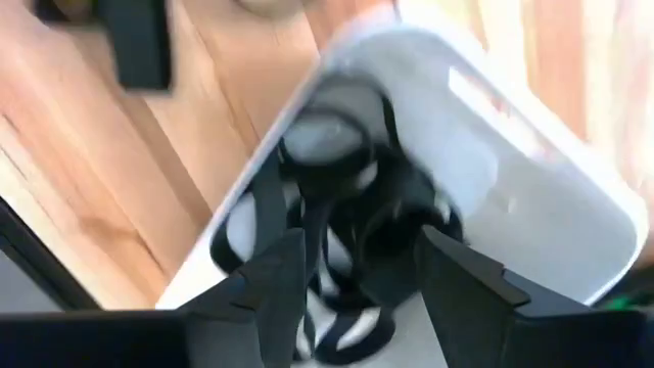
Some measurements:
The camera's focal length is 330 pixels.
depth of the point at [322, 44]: 159 mm
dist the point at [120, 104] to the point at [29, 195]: 74 mm
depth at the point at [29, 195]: 175 mm
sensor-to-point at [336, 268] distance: 186 mm
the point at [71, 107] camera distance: 160 mm
